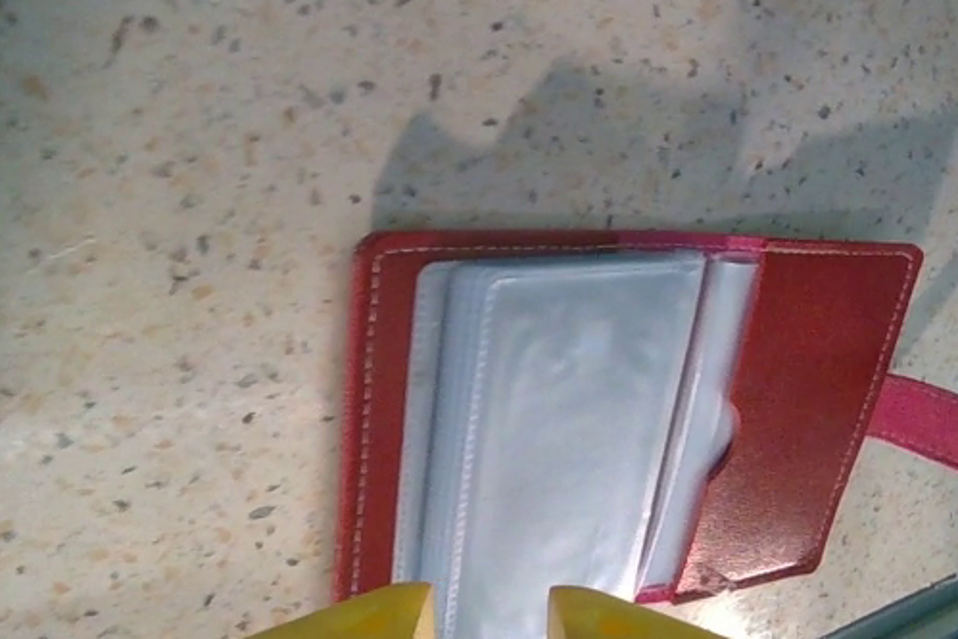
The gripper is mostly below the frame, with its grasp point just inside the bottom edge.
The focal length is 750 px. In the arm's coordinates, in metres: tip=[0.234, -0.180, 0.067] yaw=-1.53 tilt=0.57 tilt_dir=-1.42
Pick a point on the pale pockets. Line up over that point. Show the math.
Pale pockets: at (567, 409)
Spot straight below the gripper: (323, 428)
Offset right in the image ≈ 0.046 m
Offset up in the image ≈ -0.002 m
Image right, in the arm's axes = (cos(yaw), sin(yaw)) = (cos(-1.53), sin(-1.53)) = (0.041, -0.999)
Image up, in the arm's axes = (-sin(yaw), cos(yaw)) = (0.999, 0.041)
Move = offset right * image right + offset up * image up = 0.046 * (0.041, -0.999) + (-0.002) * (0.999, 0.041) = (0.000, -0.046) m
New position = tip + move = (0.234, -0.180) + (0.000, -0.046) = (0.234, -0.226) m
Length of the move = sqrt(0.000^2 + (-0.046)^2) = 0.046 m
Lined up to begin with (within 0.02 m)? 0.046 >= 0.02, so no
